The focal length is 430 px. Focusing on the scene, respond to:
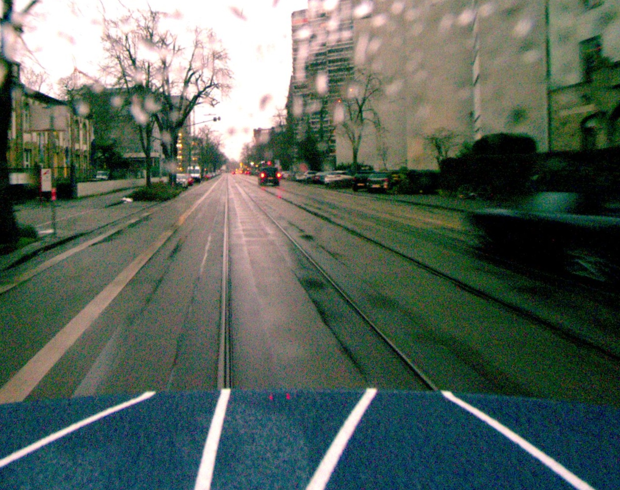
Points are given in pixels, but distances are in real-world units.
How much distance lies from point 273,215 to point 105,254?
301 inches

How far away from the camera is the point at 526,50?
29.6 meters

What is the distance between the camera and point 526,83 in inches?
1178

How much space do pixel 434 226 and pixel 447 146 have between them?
24.8 meters

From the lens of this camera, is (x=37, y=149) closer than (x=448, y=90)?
Yes

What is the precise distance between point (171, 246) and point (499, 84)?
1105 inches

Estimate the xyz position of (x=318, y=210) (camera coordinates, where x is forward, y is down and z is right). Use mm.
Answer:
(17602, -1431, 179)

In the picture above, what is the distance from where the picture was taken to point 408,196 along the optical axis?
81.3ft

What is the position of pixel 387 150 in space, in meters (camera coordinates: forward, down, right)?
(52.40, -11.29, 8.64)

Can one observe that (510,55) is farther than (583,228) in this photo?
Yes

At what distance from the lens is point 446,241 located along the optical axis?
34.2ft

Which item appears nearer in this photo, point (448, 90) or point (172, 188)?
point (172, 188)

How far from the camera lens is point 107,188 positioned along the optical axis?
28.9 m

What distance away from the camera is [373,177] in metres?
28.9

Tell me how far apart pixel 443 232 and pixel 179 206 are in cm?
1302

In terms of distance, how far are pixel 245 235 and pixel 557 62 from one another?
21.2m

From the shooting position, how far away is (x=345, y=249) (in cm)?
918

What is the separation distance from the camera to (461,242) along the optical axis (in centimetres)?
1034

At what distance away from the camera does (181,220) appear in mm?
14613

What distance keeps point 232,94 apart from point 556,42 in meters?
22.7

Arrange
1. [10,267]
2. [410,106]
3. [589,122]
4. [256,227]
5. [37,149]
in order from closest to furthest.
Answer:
1. [10,267]
2. [256,227]
3. [589,122]
4. [37,149]
5. [410,106]

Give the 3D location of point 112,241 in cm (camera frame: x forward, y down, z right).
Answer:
(1043, -4, -508)

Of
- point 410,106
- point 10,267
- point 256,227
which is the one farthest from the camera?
point 410,106
